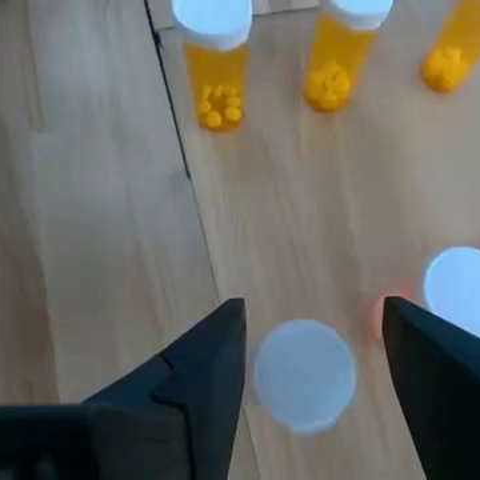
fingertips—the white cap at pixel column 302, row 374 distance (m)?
about 0.015 m
